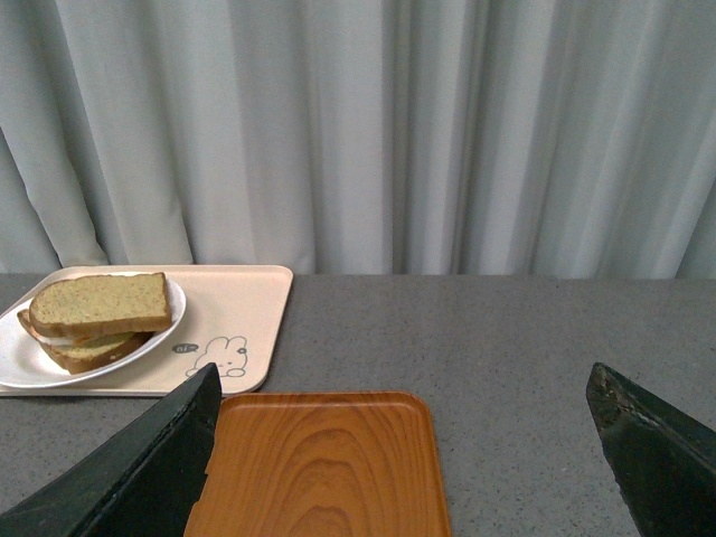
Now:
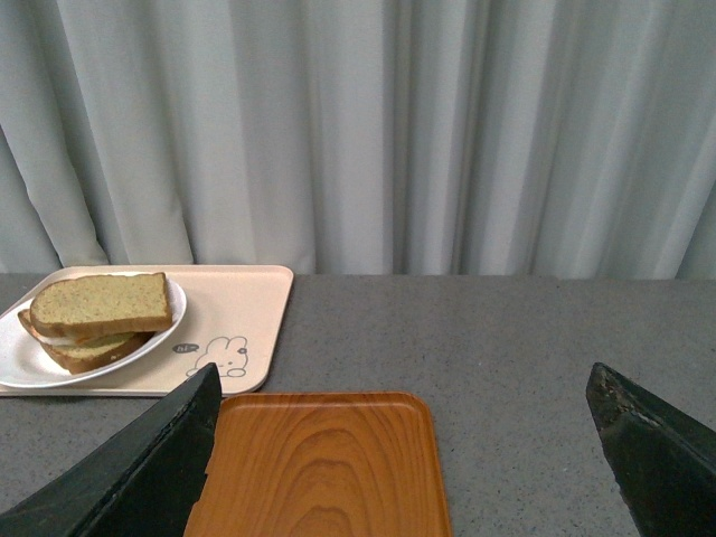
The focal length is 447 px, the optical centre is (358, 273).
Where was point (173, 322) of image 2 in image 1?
[173, 322]
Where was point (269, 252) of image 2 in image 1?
[268, 252]
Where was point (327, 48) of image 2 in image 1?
[326, 48]
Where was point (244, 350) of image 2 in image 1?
[243, 350]
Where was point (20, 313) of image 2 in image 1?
[20, 313]
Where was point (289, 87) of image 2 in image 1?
[288, 87]
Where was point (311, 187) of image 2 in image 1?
[310, 187]
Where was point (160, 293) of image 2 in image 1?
[159, 293]
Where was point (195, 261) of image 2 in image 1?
[194, 261]
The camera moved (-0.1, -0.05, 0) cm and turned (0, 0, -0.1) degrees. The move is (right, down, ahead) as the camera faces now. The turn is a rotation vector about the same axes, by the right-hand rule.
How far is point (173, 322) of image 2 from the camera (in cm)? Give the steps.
In image 1: (173, 322)
Lens distortion: small
Without the rotation = (173, 322) rotated by (0, 0, 0.1) degrees = (173, 322)
Disparity in x = 173 - 173 = 0 px, too small to triangulate
Depth ≈ 53.9 cm
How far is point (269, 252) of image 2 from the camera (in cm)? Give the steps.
In image 1: (268, 252)
Lens distortion: small
Without the rotation = (268, 252) rotated by (0, 0, 0.1) degrees = (268, 252)
Disparity in x = 268 - 269 = -1 px, too small to triangulate
Depth ≈ 68.3 cm
